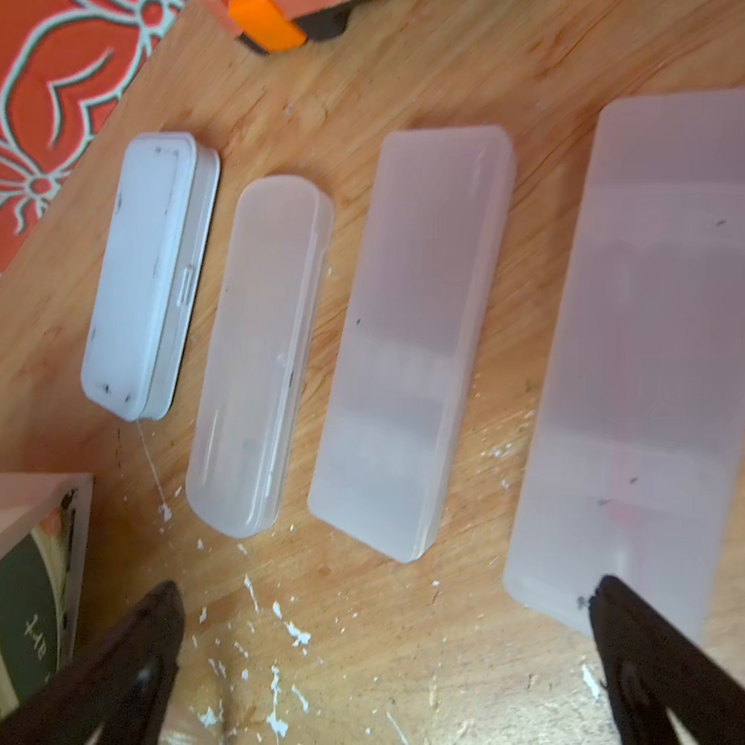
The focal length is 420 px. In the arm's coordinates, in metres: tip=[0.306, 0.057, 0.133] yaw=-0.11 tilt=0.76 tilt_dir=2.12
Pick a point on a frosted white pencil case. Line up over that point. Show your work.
Frosted white pencil case: pixel (164, 197)
Going straight down, the gripper lands at: (510, 511)
Offset right in the picture ≈ -0.244 m
Offset up in the picture ≈ 0.187 m
Picture right, in the arm's axes = (cos(yaw), sin(yaw)) = (cos(-0.11), sin(-0.11)) = (0.994, -0.110)
Picture up, in the arm's axes = (-sin(yaw), cos(yaw)) = (0.110, 0.994)
Move = offset right × picture right + offset up × picture up = -0.244 × (0.994, -0.110) + 0.187 × (0.110, 0.994) = (-0.222, 0.213) m
Goal = tip + move = (0.306, 0.057) + (-0.222, 0.213) = (0.084, 0.270) m
Distance to move = √((-0.222)² + 0.213²) = 0.308 m
Lined up to begin with (within 0.02 m)? 0.308 ≥ 0.02, so no
